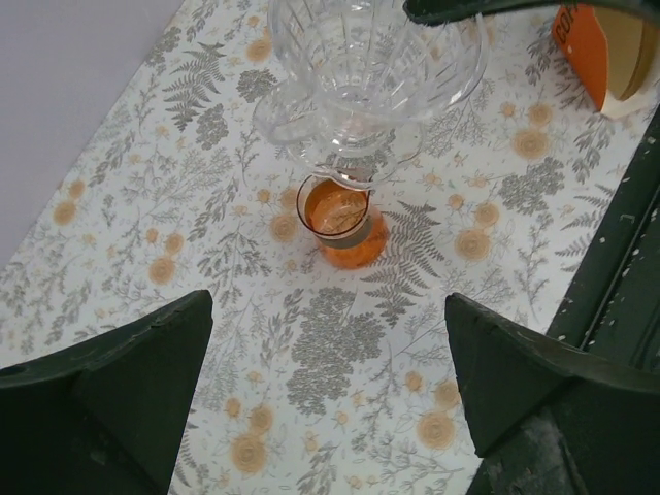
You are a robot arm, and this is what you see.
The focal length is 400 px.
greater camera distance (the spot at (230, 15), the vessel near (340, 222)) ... spot at (230, 15)
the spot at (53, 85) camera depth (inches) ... 21.7
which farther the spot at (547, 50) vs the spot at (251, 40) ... spot at (251, 40)
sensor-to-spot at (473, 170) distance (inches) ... 19.7
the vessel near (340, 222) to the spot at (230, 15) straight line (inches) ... 16.9
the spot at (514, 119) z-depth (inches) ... 19.9
